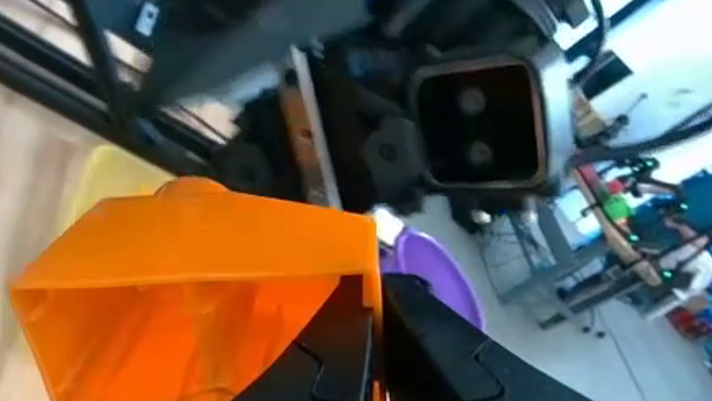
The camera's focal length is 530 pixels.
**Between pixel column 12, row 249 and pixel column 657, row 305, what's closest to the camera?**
pixel column 12, row 249

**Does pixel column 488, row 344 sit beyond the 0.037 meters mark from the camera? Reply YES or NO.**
YES

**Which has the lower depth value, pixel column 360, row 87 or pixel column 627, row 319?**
pixel column 360, row 87

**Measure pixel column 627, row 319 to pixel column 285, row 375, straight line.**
5.63 meters

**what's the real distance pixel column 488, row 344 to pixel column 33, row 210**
0.47 meters

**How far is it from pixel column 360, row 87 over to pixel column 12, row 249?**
0.37 meters

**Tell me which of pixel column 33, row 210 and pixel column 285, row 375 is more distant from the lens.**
pixel column 33, row 210

